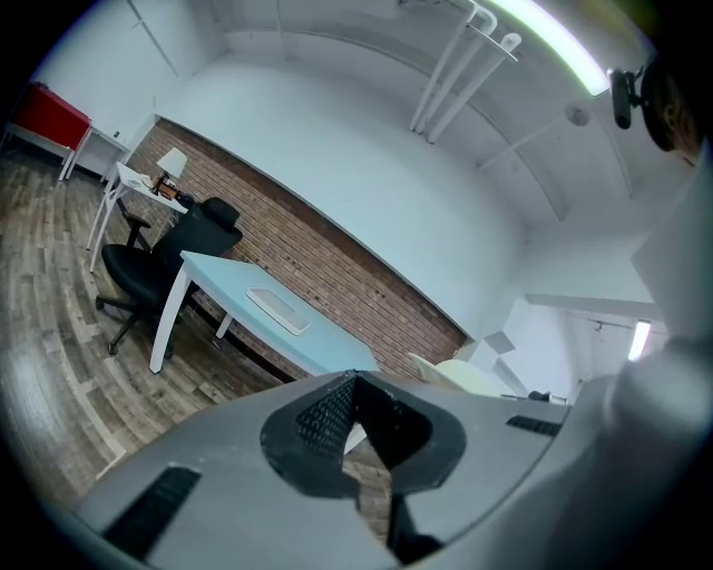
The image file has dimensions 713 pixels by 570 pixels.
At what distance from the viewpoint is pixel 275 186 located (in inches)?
53.77

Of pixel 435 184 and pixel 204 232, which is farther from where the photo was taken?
pixel 435 184

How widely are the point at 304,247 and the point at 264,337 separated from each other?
98.9cm

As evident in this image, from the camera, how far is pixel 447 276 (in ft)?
4.830

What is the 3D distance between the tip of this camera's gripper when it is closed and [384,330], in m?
1.505

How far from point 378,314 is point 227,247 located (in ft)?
4.586

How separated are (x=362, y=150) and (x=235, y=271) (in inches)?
58.41

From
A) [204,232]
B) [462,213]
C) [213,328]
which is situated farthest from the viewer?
[462,213]

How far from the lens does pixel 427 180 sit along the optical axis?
1.420 meters

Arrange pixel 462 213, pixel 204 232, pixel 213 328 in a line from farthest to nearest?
1. pixel 462 213
2. pixel 213 328
3. pixel 204 232

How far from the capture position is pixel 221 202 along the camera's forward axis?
3.541 ft

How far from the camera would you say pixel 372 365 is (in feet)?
3.476

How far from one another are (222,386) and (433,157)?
2783 millimetres

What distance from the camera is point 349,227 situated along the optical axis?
133.3cm

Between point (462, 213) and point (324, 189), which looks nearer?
point (324, 189)

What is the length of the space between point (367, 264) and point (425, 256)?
0.527m

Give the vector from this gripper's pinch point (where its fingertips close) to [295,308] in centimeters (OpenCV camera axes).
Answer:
(-41.5, 9.4, 96.3)

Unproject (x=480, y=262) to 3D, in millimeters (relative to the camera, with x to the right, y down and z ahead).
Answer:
(1294, -259, 1527)

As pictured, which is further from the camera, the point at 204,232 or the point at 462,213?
the point at 462,213

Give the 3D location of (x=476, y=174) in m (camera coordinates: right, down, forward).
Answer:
(1.390, -1.319, 1.506)

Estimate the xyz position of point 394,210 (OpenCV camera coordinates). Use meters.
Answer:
(0.330, -0.666, 1.382)

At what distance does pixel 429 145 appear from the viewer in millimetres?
1417

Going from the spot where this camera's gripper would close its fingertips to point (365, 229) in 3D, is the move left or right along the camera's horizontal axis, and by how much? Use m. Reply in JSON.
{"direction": "right", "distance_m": 0.064}

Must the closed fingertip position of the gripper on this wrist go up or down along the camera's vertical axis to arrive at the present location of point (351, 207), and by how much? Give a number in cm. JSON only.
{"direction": "up", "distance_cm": 71.7}

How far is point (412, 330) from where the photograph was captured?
1.589m

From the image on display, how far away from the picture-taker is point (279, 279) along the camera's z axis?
1.404 metres

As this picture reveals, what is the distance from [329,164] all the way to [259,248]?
0.984 meters
